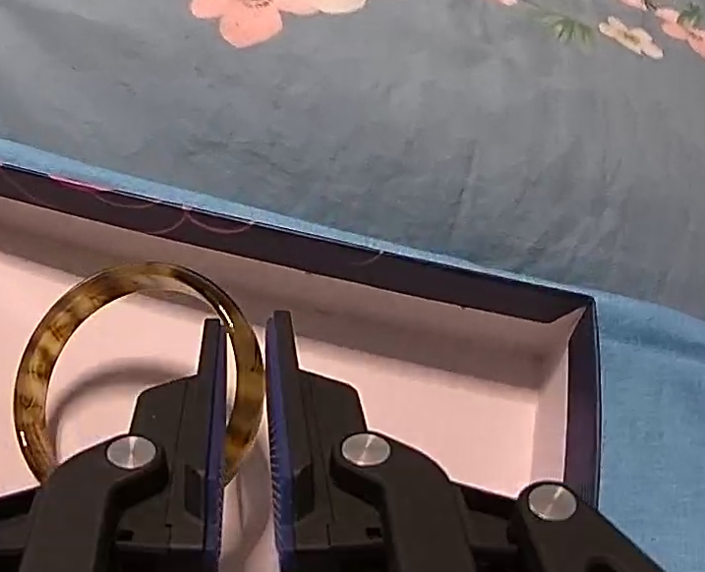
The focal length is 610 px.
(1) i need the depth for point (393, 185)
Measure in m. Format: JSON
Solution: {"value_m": 0.318}
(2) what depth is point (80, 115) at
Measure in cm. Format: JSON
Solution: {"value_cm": 31.6}
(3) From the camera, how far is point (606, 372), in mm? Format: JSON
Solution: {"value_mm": 167}
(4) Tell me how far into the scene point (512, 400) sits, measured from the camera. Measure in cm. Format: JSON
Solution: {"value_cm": 16.5}
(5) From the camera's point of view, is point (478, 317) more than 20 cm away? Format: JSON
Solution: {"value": false}
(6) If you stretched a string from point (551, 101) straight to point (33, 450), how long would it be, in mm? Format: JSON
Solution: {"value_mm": 329}
